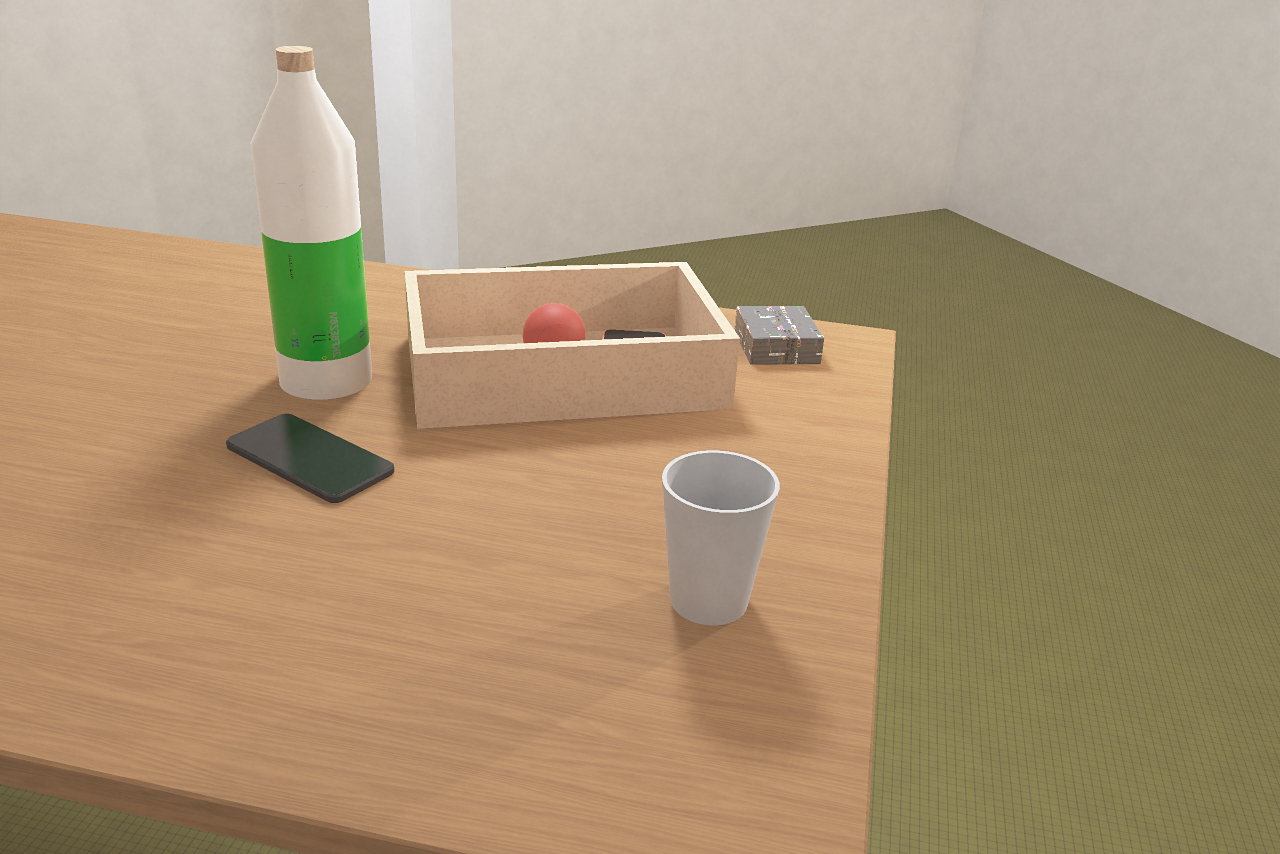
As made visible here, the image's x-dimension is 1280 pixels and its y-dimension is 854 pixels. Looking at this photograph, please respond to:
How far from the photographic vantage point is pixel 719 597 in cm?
77.7

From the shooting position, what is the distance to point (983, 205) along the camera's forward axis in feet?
14.215

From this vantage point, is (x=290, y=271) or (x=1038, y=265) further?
(x=1038, y=265)

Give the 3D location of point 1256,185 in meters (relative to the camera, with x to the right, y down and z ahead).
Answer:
(1.838, -0.720, 3.334)

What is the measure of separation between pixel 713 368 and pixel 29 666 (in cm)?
60.8

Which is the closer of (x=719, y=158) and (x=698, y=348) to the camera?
(x=698, y=348)

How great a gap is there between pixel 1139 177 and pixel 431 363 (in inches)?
131.91

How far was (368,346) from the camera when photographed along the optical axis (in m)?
1.078

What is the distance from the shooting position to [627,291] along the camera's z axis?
1204 mm

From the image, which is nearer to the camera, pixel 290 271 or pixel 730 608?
pixel 730 608

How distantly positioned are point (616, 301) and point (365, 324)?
0.916 feet

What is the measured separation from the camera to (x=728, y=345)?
3.431 ft

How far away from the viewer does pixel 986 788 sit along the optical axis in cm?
180.5

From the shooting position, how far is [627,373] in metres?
1.037

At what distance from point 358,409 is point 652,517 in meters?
0.317

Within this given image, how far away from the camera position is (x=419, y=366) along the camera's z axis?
0.988 m

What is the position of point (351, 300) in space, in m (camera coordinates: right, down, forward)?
(-0.266, -0.116, 1.029)
